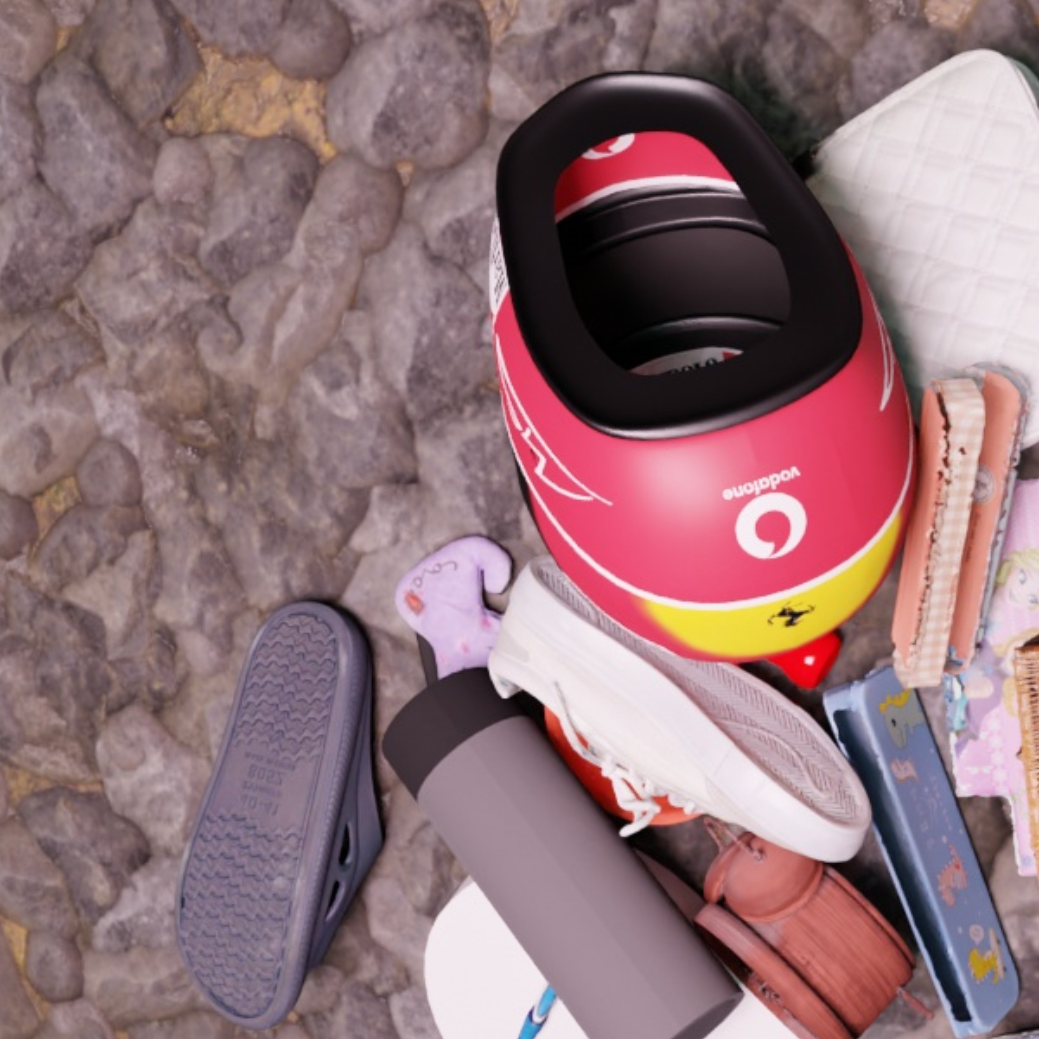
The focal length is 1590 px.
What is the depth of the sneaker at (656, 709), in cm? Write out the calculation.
Opposite edges: (494, 644), (858, 851)
Physical span across the view: about 22.9 cm
Span in the image = sqrt((858 - 494)^2 + (851 - 644)^2) = 419 px
Depth = focal length * physical span / span in the image = 1590 * 22.9 / 419 = 86.9 cm
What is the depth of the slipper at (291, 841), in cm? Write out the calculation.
Opposite edges: (356, 620), (229, 1019)
Physical span across the view: about 26.9 cm
Span in the image = sqrt((356 - 229)^2 + (1019 - 620)^2) = 419 px
Depth = focal length * physical span / span in the image = 1590 * 26.9 / 419 = 102.1 cm
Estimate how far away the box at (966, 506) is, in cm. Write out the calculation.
Opposite edges: (978, 367), (937, 685)
Physical span across the view: about 16.7 cm
Span in the image = sqrt((978 - 937)^2 + (685 - 367)^2) = 321 px
Depth = focal length * physical span / span in the image = 1590 * 16.7 / 321 = 82.7 cm
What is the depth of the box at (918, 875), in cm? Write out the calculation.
Opposite edges: (862, 679), (1000, 1022)
Physical span across the view: about 20.7 cm
Span in the image = sqrt((1000 - 862)^2 + (1022 - 679)^2) = 370 px
Depth = focal length * physical span / span in the image = 1590 * 20.7 / 370 = 89.0 cm
